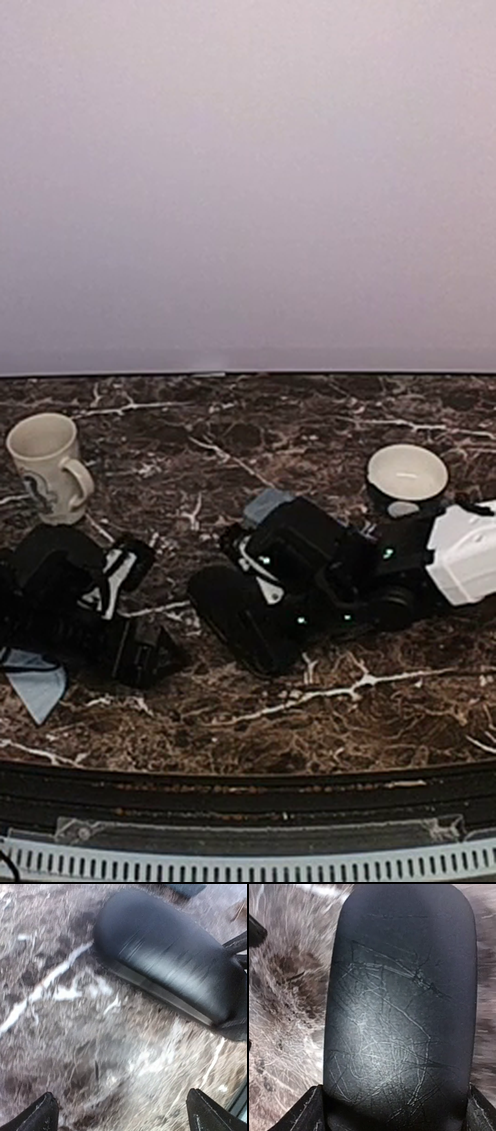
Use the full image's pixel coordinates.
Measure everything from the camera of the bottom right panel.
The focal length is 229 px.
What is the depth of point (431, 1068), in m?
0.077
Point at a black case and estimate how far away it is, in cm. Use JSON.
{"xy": [400, 1002], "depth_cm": 8.3}
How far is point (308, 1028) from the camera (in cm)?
15.0
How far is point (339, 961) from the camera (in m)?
0.093
